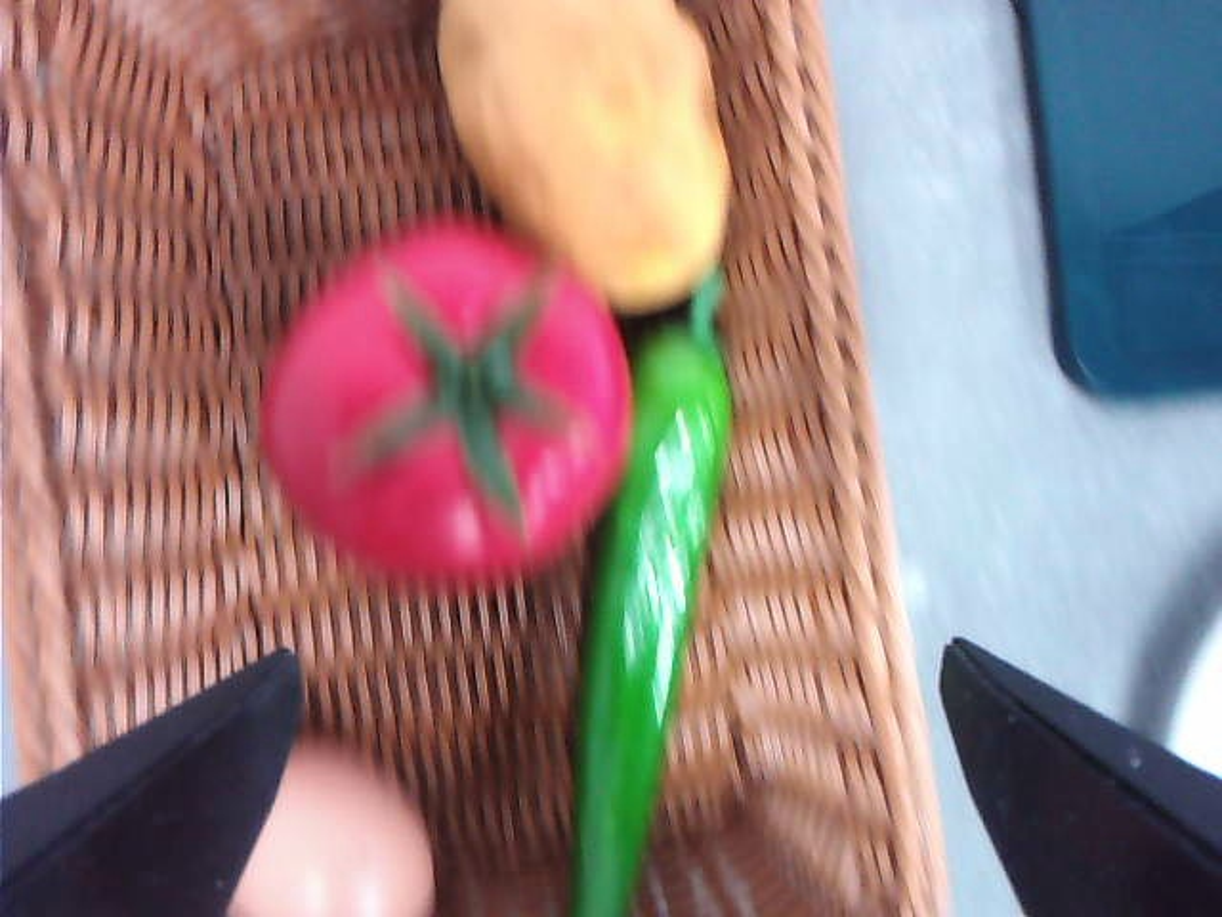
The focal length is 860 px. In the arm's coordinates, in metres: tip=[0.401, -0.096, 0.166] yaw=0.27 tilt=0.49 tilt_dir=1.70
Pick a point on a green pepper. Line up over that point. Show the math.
Green pepper: at (650, 574)
Spot straight below the gripper: (600, 623)
Offset right in the picture ≈ 0.013 m
Offset up in the picture ≈ 0.012 m
Picture right, in the arm's axes = (cos(yaw), sin(yaw)) = (cos(0.27), sin(0.27)) = (0.964, 0.267)
Picture up, in the arm's axes = (-sin(yaw), cos(yaw)) = (-0.267, 0.964)
Move = offset right × picture right + offset up × picture up = 0.013 × (0.964, 0.267) + 0.012 × (-0.267, 0.964) = (0.009, 0.015) m
Target = tip + move = (0.401, -0.096) + (0.009, 0.015) = (0.410, -0.081) m
Distance to move = √(0.009² + 0.015²) = 0.017 m
Lined up to begin with (within 0.02 m)? 0.017 < 0.02, so yes
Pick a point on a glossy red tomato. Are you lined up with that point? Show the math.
Glossy red tomato: at (449, 396)
Spot straight below the gripper: (600, 623)
Offset right in the picture ≈ -0.033 m
Offset up in the picture ≈ 0.050 m
Picture right, in the arm's axes = (cos(yaw), sin(yaw)) = (cos(0.27), sin(0.27)) = (0.964, 0.267)
Picture up, in the arm's axes = (-sin(yaw), cos(yaw)) = (-0.267, 0.964)
Move = offset right × picture right + offset up × picture up = -0.033 × (0.964, 0.267) + 0.050 × (-0.267, 0.964) = (-0.045, 0.039) m
Target = tip + move = (0.401, -0.096) + (-0.045, 0.039) = (0.356, -0.057) m
Distance to move = √((-0.045)² + 0.039²) = 0.060 m
Lined up (within 0.02 m)? 0.060 ≥ 0.02, so no
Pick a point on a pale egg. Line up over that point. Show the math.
Pale egg: at (335, 841)
Spot straight below the gripper: (600, 623)
Offset right in the picture ≈ -0.064 m
Offset up in the picture ≈ -0.050 m
Picture right, in the arm's axes = (cos(yaw), sin(yaw)) = (cos(0.27), sin(0.27)) = (0.964, 0.267)
Picture up, in the arm's axes = (-sin(yaw), cos(yaw)) = (-0.267, 0.964)
Move = offset right × picture right + offset up × picture up = -0.064 × (0.964, 0.267) + (-0.050) × (-0.267, 0.964) = (-0.048, -0.065) m
Target = tip + move = (0.401, -0.096) + (-0.048, -0.065) = (0.353, -0.161) m
Distance to move = √((-0.048)² + (-0.065)²) = 0.081 m
Lined up to begin with (within 0.02 m)? 0.081 ≥ 0.02, so no
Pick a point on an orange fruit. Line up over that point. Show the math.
Orange fruit: at (583, 136)
Spot straight below the gripper: (600, 623)
Offset right in the picture ≈ -0.004 m
Offset up in the picture ≈ 0.111 m
Picture right, in the arm's axes = (cos(yaw), sin(yaw)) = (cos(0.27), sin(0.27)) = (0.964, 0.267)
Picture up, in the arm's axes = (-sin(yaw), cos(yaw)) = (-0.267, 0.964)
Move = offset right × picture right + offset up × picture up = -0.004 × (0.964, 0.267) + 0.111 × (-0.267, 0.964) = (-0.033, 0.106) m
Target = tip + move = (0.401, -0.096) + (-0.033, 0.106) = (0.368, 0.010) m
Distance to move = √((-0.033)² + 0.106²) = 0.111 m
Lined up to begin with (within 0.02 m)? 0.111 ≥ 0.02, so no
